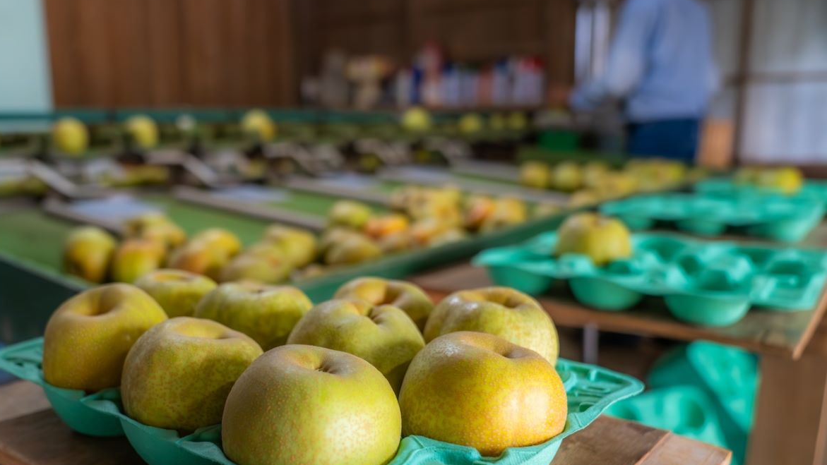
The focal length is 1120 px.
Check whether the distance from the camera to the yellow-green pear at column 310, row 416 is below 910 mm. yes
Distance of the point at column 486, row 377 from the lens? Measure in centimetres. Somewhere near 65.0 cm.
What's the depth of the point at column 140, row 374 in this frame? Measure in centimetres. It's 68.1 cm away.
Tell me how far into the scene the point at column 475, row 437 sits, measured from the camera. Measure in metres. 0.648 m or so.
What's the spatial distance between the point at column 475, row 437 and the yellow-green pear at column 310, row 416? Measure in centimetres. Somewhere around 9.9 cm.
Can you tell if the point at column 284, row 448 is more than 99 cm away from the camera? no
